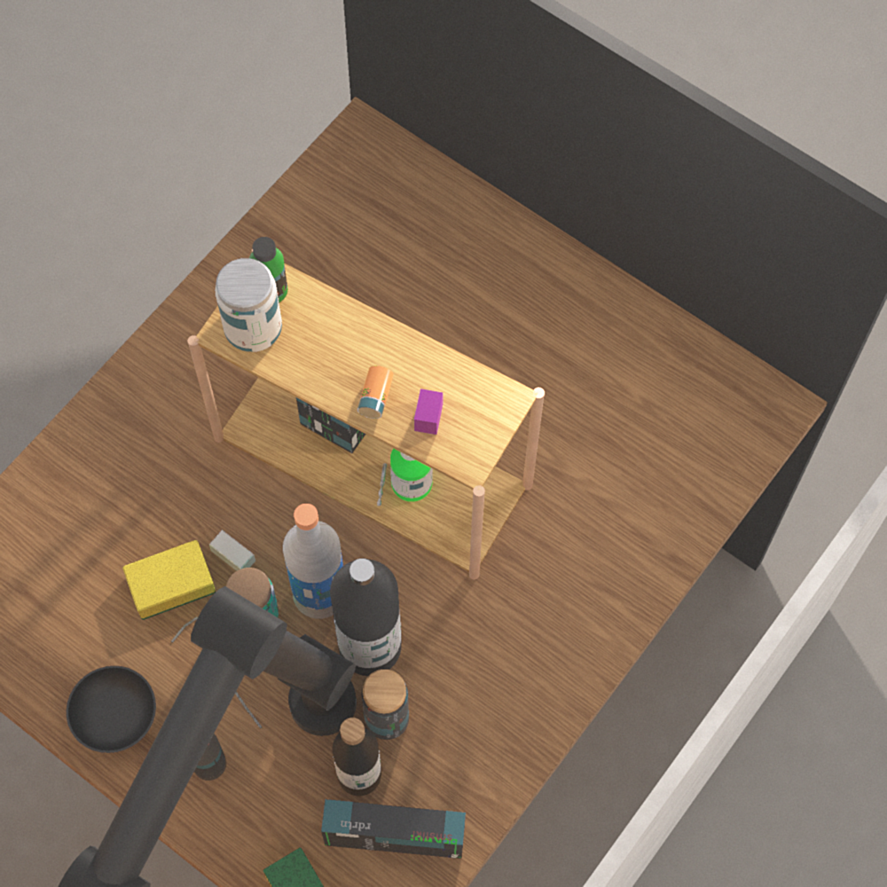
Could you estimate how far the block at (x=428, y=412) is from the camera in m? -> 2.29
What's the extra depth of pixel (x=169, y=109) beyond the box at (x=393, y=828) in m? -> 1.42
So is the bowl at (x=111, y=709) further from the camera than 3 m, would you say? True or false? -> false
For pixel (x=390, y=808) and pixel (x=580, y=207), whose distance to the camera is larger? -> pixel (x=580, y=207)
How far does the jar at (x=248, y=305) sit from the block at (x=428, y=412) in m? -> 0.26
